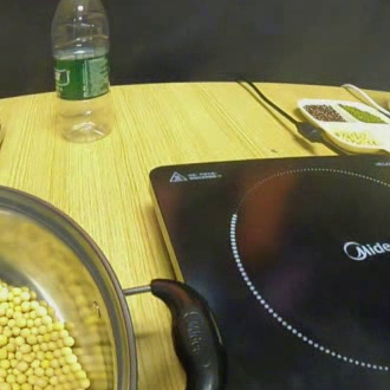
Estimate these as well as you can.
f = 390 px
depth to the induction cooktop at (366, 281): 217 mm
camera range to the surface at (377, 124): 505 mm
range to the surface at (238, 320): 189 mm
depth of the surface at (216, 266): 221 mm
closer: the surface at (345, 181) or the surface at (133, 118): the surface at (345, 181)
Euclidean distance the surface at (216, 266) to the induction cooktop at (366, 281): 98 mm
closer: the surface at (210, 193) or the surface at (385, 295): the surface at (385, 295)
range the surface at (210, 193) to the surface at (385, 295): 148 mm
